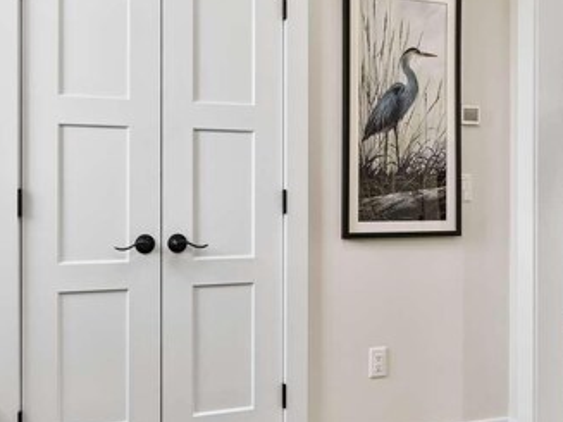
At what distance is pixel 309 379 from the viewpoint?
2285 millimetres

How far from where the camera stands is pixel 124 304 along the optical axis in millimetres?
2042

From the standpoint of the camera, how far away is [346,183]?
2.30 meters

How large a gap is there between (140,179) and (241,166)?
0.39 meters

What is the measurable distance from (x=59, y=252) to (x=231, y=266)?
24.6 inches

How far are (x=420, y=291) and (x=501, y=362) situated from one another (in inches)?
20.8

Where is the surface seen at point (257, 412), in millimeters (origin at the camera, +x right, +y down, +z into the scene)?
(-96, 784, 2215)

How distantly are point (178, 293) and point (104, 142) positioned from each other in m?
0.62

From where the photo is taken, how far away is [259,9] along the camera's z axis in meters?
2.15

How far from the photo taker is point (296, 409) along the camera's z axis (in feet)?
7.36

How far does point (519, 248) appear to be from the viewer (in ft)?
8.18

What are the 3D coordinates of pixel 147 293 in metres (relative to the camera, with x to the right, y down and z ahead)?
(-0.49, 0.30, 2.06)

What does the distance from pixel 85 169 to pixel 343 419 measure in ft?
4.69

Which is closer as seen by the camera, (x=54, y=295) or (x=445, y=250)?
(x=54, y=295)

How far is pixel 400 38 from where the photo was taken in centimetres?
234

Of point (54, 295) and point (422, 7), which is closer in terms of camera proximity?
point (54, 295)

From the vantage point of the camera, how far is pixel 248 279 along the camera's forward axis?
2182mm

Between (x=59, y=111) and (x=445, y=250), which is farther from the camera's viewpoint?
(x=445, y=250)

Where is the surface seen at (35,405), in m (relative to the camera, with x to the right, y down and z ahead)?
(-0.86, 0.68, 1.96)

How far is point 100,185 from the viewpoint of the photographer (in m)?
2.00

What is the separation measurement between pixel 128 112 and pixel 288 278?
0.87 m
